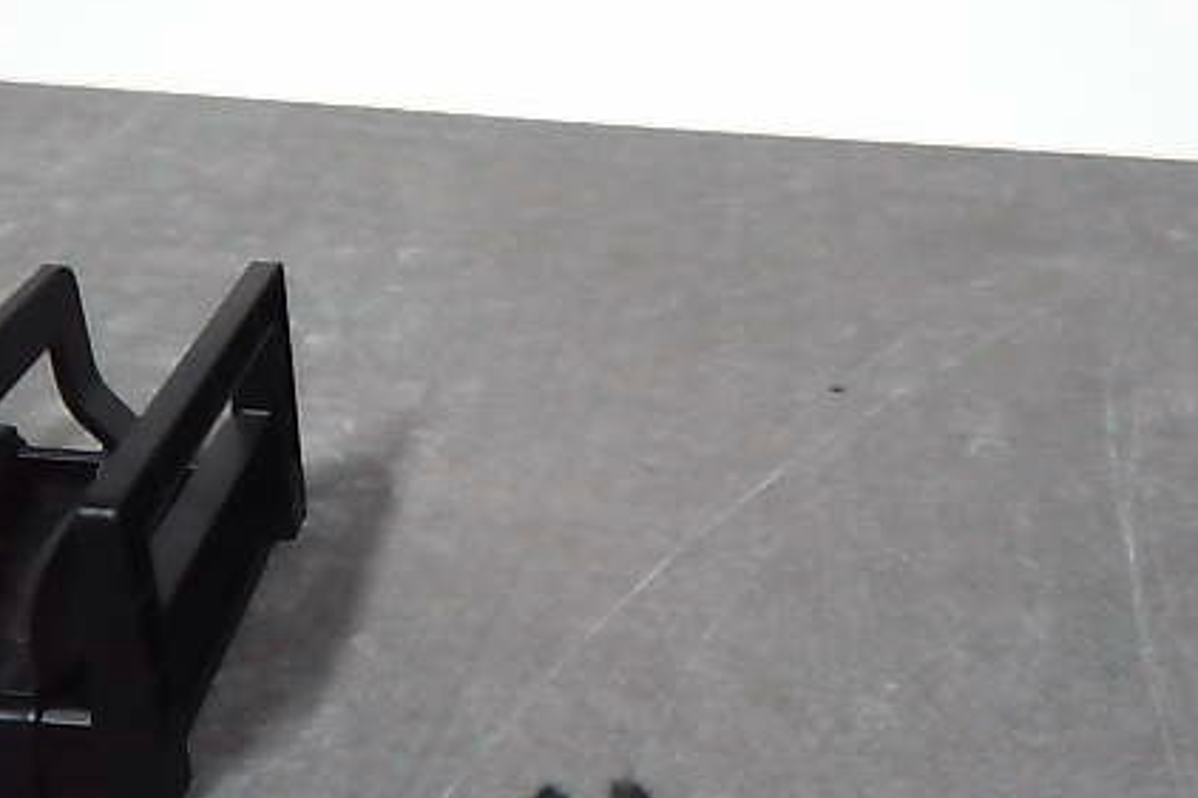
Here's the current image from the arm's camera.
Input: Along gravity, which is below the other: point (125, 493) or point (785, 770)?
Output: Point (785, 770).
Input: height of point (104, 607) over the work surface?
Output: 56 mm.
